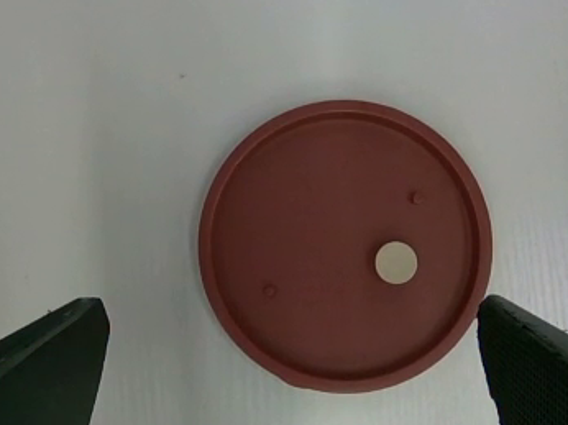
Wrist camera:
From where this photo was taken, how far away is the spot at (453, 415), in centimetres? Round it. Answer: around 32 centimetres
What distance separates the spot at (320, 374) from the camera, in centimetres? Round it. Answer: around 32 centimetres
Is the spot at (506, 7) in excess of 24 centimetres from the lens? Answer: yes
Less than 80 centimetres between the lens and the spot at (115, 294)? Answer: yes
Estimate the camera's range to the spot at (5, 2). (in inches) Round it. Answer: around 13 inches
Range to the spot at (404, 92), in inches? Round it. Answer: around 13 inches
